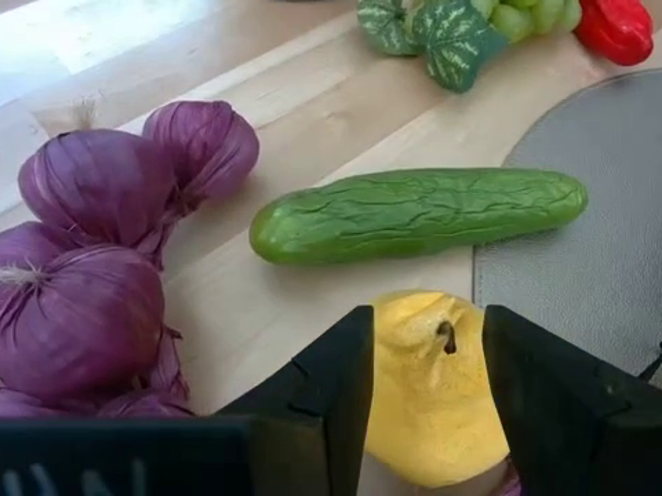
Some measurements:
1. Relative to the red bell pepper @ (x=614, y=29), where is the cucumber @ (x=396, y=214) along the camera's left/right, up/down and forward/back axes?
Left: 14.7cm, then down: 13.0cm, then back: 8.2cm
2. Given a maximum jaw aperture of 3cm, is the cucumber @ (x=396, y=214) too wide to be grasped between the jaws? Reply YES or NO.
YES
